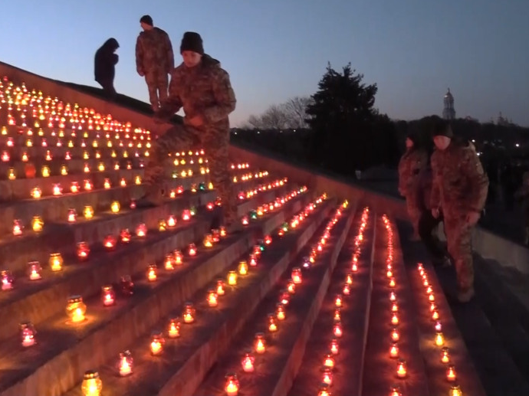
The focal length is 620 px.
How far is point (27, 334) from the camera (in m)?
3.062
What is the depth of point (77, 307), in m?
3.432
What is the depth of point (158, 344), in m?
3.514
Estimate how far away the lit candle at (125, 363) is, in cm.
321.1
